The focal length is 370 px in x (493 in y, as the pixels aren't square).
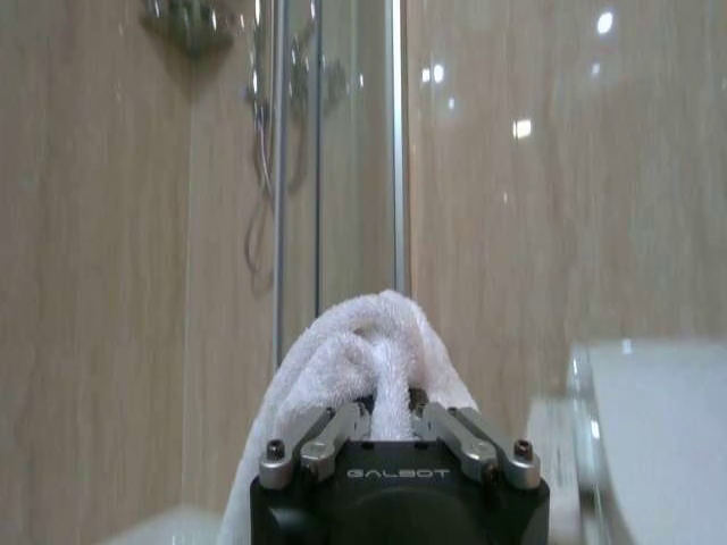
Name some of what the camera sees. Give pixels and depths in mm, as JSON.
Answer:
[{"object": "towel", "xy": [369, 352], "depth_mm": 187}]

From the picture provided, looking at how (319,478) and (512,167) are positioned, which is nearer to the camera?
(319,478)

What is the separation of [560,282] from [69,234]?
1.32 m

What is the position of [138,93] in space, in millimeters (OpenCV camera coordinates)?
(-780, -467, 1241)

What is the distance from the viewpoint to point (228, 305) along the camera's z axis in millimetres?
1276

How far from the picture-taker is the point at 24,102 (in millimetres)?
960

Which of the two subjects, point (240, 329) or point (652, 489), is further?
point (240, 329)

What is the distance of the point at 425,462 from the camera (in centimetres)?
13.2

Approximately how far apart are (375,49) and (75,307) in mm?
1047

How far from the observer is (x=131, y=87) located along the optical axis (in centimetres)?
122.1

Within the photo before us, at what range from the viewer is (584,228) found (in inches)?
33.15

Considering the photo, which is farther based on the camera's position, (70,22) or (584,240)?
(70,22)

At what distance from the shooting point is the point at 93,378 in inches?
42.61

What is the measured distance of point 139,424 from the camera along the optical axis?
1.20 meters

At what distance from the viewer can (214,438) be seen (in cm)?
125.1

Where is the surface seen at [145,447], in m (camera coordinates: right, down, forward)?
(-0.739, 0.429, 1.214)

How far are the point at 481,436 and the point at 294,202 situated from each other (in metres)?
1.08

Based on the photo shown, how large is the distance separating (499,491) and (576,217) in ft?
2.85
